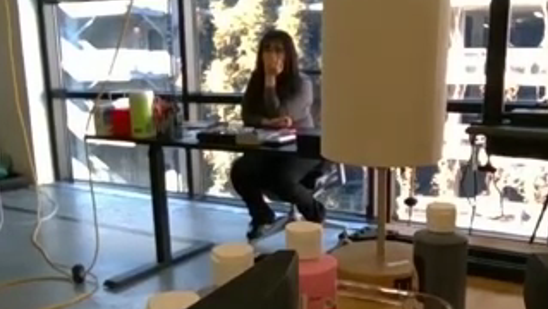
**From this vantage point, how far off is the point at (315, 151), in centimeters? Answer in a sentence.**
The estimated depth of the point at (315, 151) from the camera is 220.6 cm.

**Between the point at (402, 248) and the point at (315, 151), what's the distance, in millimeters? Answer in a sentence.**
Measured in 3D, the distance from the point at (402, 248) to the point at (315, 151) is 1460 mm.

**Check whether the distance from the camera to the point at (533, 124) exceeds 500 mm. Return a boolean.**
True

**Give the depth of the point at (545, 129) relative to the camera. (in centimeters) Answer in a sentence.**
The camera sees the point at (545, 129) at a depth of 109.3 cm.

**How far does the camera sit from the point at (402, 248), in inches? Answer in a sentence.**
The point at (402, 248) has a depth from the camera of 29.7 in.

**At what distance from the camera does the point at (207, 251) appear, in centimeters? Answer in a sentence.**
The point at (207, 251) is at a depth of 333.2 cm.

